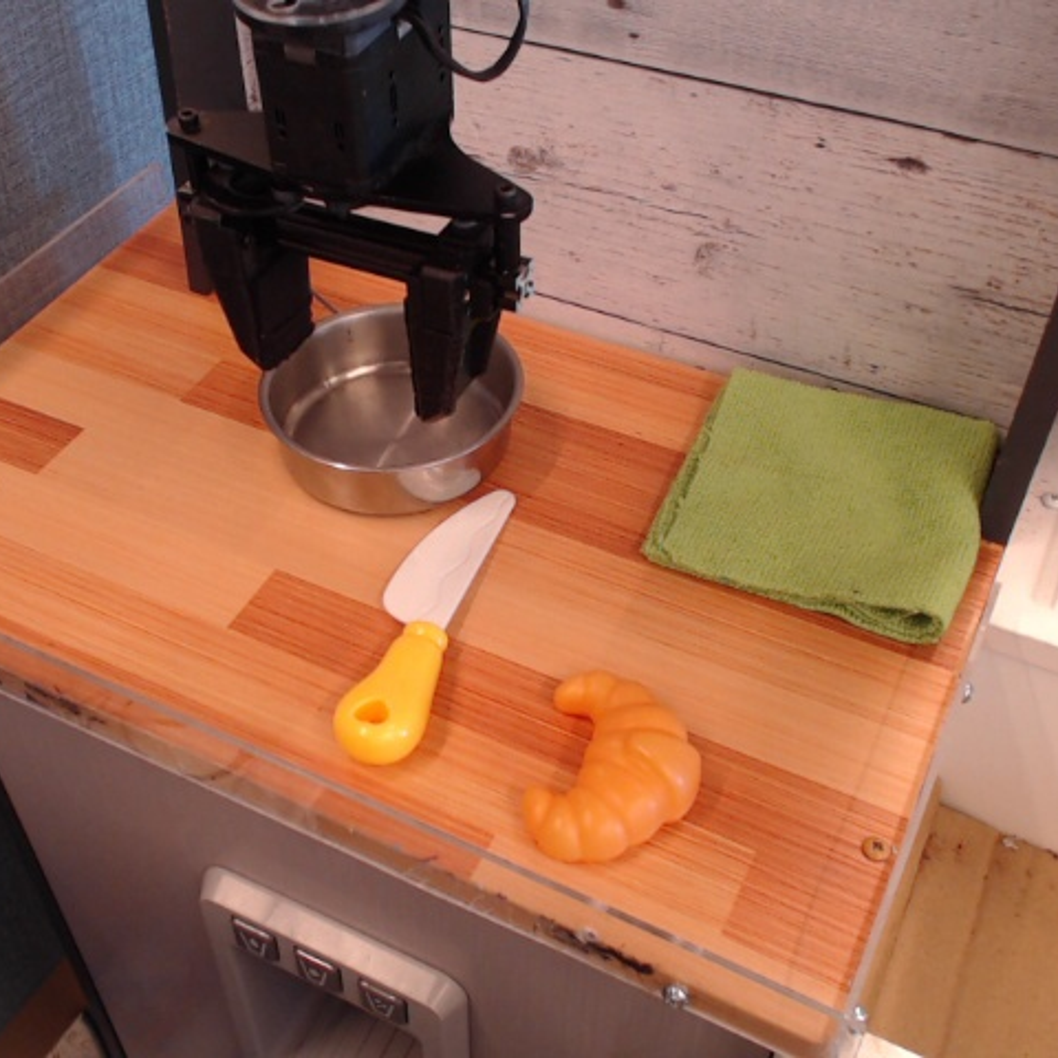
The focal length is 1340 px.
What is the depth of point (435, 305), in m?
0.326
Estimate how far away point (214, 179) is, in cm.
34.7
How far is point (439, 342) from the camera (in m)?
0.334
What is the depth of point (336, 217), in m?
0.345
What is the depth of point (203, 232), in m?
0.349
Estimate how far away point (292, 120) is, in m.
0.314
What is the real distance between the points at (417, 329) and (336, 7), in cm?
8.0
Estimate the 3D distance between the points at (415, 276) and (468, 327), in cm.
1.9
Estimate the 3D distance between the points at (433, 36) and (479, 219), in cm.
4.9
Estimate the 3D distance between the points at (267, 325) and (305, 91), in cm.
8.0
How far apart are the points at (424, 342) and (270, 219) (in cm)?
5.4
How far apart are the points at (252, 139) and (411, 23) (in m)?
0.053
